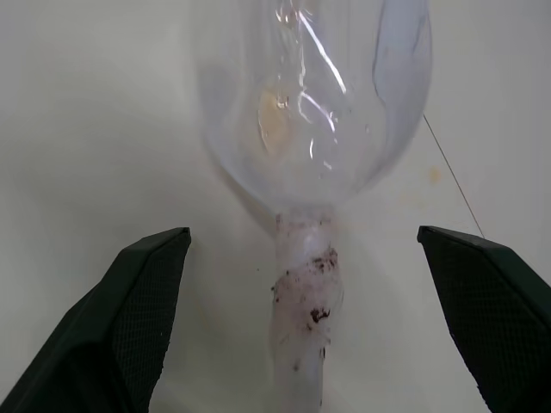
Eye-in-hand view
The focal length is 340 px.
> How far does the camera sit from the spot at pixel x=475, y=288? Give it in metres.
0.074 metres
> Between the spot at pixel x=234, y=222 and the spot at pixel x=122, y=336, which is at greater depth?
the spot at pixel x=234, y=222
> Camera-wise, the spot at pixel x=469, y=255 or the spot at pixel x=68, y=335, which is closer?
the spot at pixel x=68, y=335
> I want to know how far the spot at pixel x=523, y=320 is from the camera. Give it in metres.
0.061 metres
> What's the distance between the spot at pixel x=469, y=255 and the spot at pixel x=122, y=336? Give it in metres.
0.075 metres
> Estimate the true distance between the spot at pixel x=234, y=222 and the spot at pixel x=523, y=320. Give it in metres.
0.085 metres
